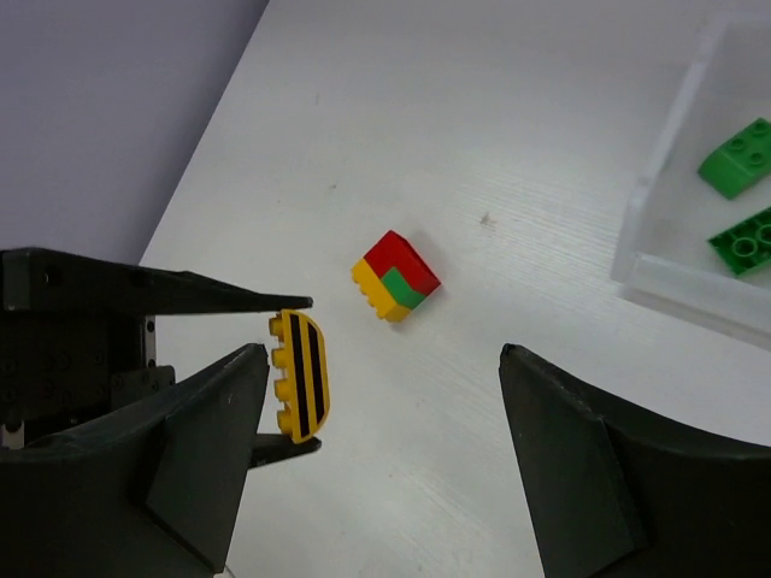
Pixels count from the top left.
If the gripper sweeps from the far left of the camera view to the far right, does it pass the green brick near (740, 163) before or after passing its current position?
Options: after | before
after

If the gripper must avoid moving toward the green brick near (740, 163), should it shift left or right in the camera image?
Options: left | right
left

